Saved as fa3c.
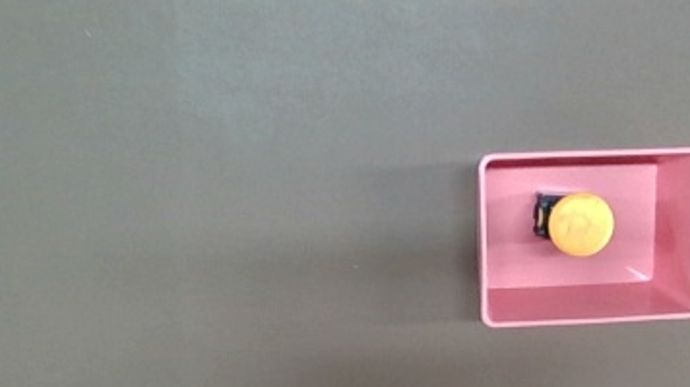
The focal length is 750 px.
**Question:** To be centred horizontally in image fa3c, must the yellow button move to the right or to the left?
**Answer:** Left.

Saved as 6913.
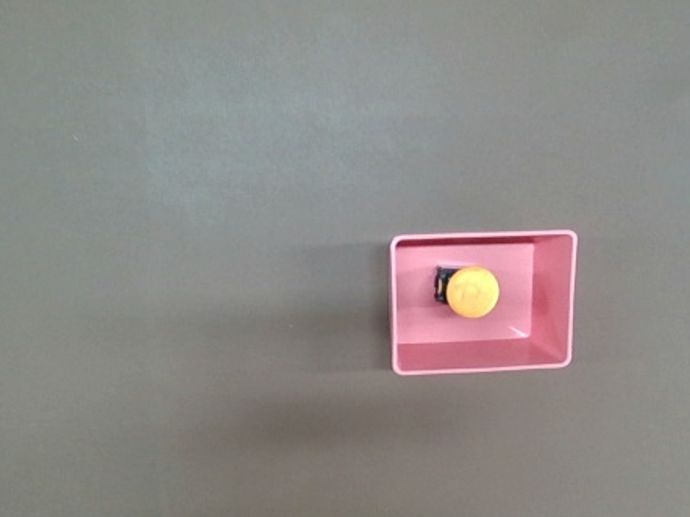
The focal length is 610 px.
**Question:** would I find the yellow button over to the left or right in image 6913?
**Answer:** Right.

